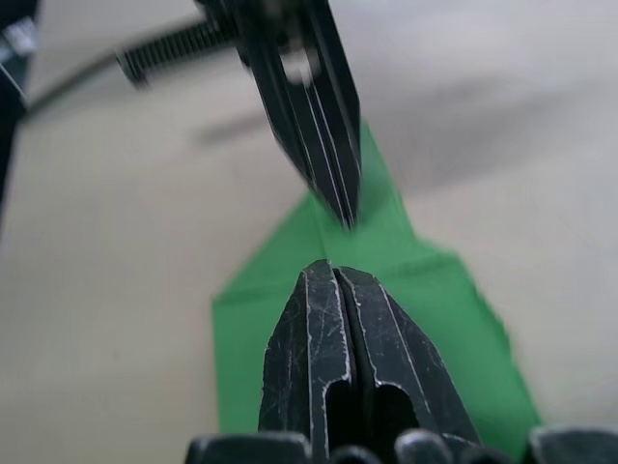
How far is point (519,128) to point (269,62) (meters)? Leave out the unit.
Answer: 0.100
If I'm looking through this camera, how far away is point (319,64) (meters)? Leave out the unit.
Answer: 0.130
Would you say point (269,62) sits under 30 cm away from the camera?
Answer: yes
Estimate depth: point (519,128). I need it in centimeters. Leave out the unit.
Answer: 14.8
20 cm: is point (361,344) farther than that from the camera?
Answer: no
